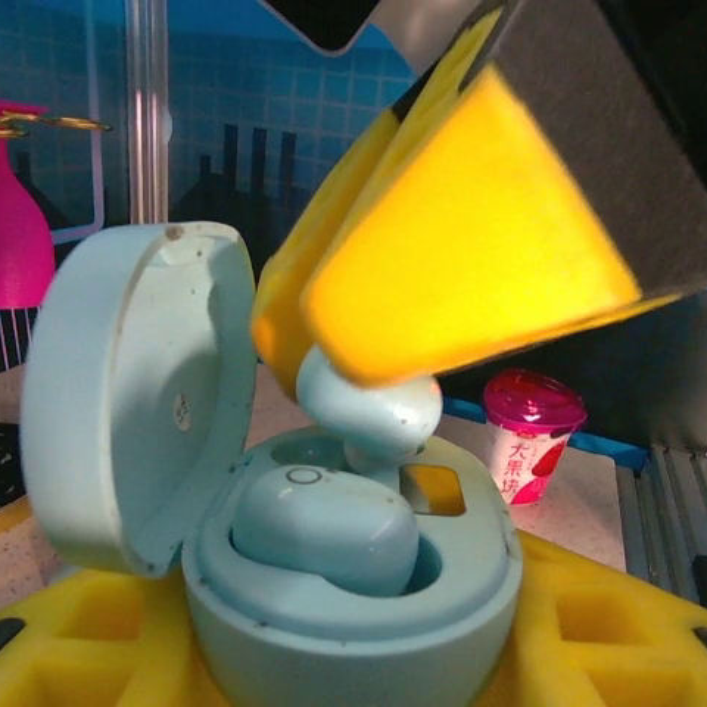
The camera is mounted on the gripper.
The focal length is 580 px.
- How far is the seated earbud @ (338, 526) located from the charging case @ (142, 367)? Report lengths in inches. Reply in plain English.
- About 1.2 inches apart.
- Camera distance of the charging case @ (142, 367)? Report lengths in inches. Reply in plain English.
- 2.7 inches or so.
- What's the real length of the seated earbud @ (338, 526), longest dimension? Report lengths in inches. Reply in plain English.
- About 0.8 inches, I think.
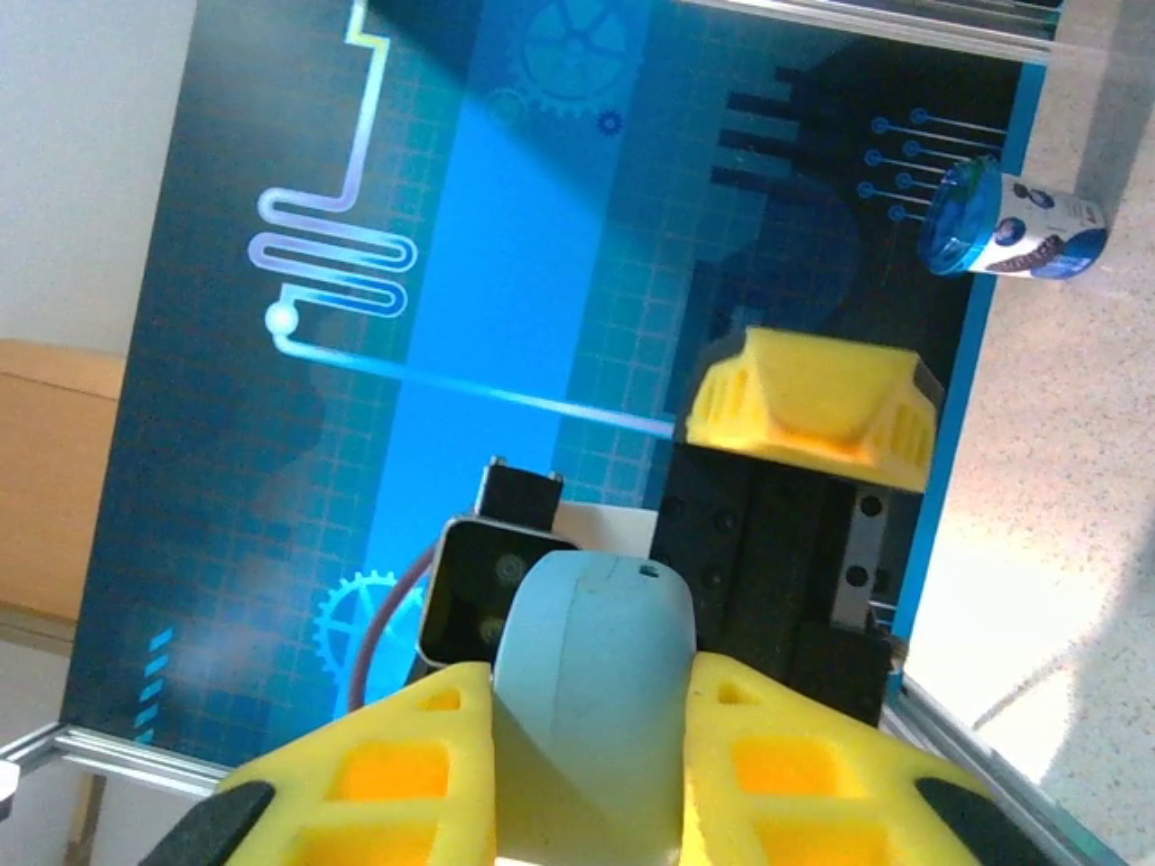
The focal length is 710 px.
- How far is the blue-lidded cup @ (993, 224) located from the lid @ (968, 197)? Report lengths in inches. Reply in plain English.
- About 1.4 inches apart.
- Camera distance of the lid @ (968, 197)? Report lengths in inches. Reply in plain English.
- 21.7 inches or so.
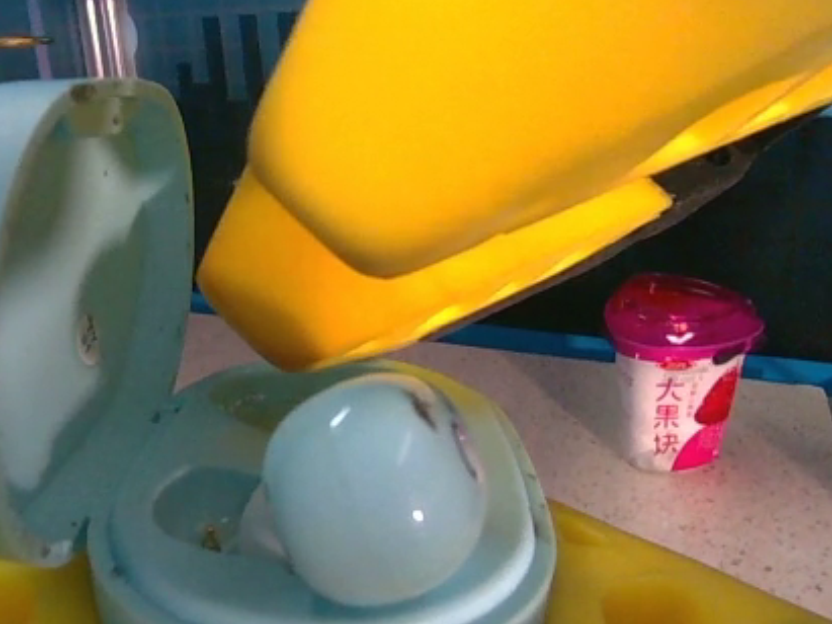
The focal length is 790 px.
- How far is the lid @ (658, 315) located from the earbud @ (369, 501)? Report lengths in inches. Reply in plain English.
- About 18.8 inches apart.
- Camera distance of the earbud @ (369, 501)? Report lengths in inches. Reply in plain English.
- 2.3 inches or so.
